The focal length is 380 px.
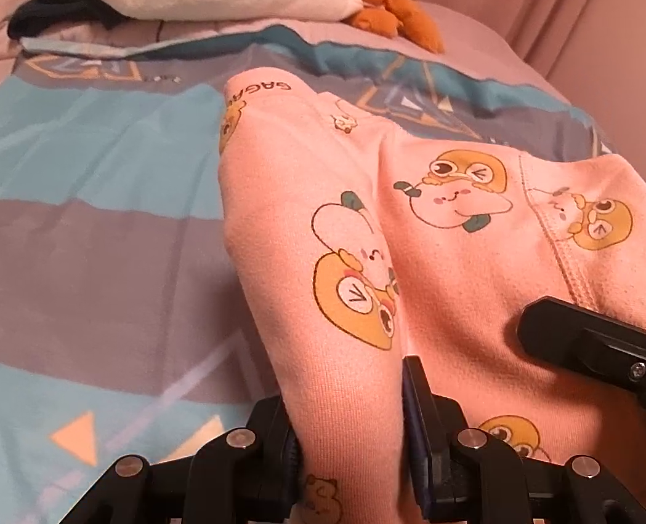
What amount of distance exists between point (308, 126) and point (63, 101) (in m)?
0.472

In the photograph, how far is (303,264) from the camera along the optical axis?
9.1 centimetres

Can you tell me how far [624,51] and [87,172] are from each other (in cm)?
162.6

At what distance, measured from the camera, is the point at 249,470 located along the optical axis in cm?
7.0

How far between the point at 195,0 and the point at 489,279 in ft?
1.998

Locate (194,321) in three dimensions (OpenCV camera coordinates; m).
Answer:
(-0.088, 0.040, 0.246)

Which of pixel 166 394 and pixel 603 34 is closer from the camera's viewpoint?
pixel 166 394

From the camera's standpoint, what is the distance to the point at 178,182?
338 millimetres

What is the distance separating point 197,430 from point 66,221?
0.212 meters

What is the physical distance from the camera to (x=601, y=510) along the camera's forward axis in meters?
0.044

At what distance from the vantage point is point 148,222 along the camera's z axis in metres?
0.296

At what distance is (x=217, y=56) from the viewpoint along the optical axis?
0.545 m

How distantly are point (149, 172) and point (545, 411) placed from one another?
0.364 meters

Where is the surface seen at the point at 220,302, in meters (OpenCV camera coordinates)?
(-0.073, 0.028, 0.261)

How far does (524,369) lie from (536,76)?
1.094 meters

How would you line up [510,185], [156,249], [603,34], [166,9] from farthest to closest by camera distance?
[603,34] > [166,9] > [156,249] > [510,185]

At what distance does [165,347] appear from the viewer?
0.748 ft

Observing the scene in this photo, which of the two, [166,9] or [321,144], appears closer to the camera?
[321,144]

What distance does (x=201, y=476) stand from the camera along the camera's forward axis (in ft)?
0.206

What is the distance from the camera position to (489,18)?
113.1cm

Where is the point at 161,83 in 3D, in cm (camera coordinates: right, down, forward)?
(-23.8, -25.5, 46.9)

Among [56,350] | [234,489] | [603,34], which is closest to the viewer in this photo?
[234,489]
